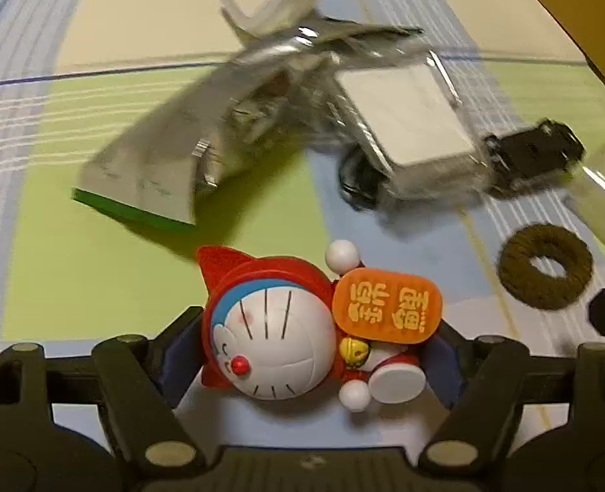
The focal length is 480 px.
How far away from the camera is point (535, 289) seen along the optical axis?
0.668ft

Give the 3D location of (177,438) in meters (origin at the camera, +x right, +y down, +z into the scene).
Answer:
(-0.019, 0.029, 0.067)

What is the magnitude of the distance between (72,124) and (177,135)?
0.10 m

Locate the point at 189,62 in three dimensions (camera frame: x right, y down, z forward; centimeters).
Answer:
(-7.1, -11.2, 27.7)

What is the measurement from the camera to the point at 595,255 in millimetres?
228

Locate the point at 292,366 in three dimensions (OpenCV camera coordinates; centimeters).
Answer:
(-0.3, 3.3, 12.8)

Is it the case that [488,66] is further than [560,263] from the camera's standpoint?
Yes

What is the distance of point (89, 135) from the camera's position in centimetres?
24.0

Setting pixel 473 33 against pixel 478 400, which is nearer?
pixel 478 400

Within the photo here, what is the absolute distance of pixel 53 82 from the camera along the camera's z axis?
25.9cm

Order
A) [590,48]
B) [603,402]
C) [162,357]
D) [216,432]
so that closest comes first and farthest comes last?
1. [603,402]
2. [162,357]
3. [216,432]
4. [590,48]

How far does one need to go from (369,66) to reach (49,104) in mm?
187

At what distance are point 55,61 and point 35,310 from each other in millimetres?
176

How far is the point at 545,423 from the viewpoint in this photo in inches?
6.87

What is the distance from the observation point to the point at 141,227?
21.3 centimetres

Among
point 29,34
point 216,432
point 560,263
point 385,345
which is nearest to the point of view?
point 385,345

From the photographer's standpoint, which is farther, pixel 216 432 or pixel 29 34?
pixel 29 34

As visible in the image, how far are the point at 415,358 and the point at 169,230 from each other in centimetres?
12.8

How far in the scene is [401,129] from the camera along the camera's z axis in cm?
20.5

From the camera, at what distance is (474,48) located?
1.040ft

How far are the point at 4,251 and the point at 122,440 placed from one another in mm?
176

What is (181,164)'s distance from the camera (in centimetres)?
17.6

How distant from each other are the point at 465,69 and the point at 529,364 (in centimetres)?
26.3
